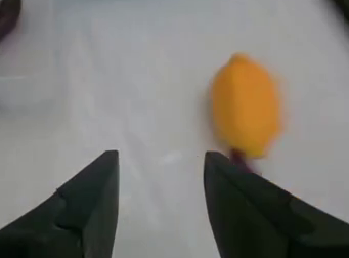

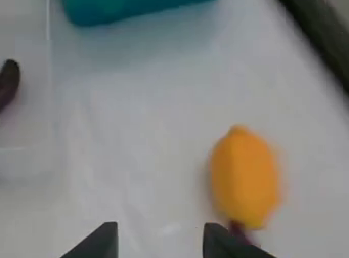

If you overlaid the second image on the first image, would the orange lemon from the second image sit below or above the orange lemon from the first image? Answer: below
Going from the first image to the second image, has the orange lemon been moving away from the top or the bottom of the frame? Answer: the top
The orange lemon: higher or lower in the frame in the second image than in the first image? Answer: lower
